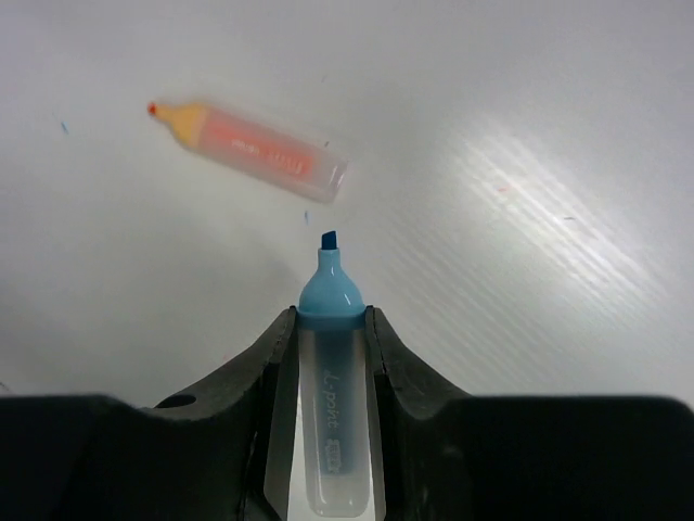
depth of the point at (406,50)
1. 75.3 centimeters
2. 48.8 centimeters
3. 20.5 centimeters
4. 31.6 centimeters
3
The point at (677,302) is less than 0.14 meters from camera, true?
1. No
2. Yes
1
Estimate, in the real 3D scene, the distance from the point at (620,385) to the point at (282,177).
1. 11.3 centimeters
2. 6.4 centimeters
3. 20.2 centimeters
3
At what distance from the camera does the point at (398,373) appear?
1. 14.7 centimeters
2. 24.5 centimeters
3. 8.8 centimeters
3
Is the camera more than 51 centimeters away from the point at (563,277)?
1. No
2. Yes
1
